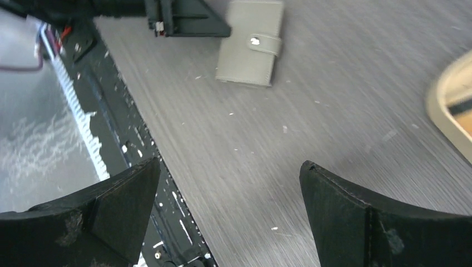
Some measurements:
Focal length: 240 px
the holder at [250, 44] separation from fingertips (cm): 20.7
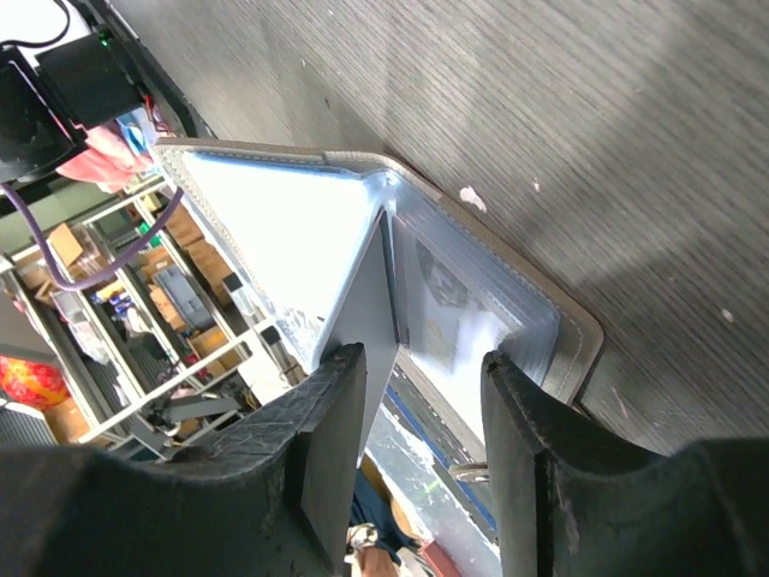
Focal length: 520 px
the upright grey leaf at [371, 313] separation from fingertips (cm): 2.9
